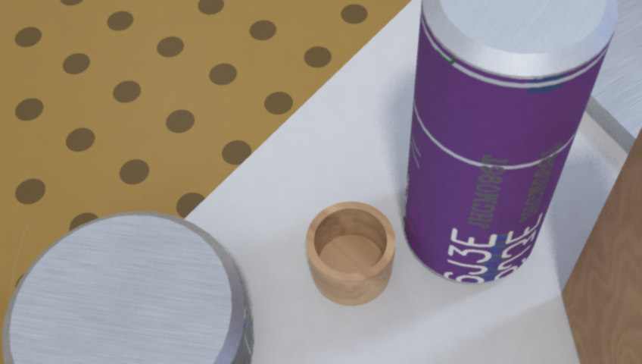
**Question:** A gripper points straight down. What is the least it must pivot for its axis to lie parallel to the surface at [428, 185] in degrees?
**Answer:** Around 0°

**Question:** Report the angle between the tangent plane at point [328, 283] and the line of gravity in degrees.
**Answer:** Around 1°

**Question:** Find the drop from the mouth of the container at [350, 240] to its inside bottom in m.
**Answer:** Around 0.020 m

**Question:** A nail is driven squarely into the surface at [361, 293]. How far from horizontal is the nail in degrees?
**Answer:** Around 2°

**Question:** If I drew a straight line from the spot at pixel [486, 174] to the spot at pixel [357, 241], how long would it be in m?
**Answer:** Around 0.089 m

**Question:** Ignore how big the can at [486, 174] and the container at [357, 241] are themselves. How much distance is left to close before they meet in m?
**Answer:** Around 0.008 m

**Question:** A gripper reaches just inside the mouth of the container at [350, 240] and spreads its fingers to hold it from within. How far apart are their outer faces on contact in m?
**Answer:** Around 0.027 m

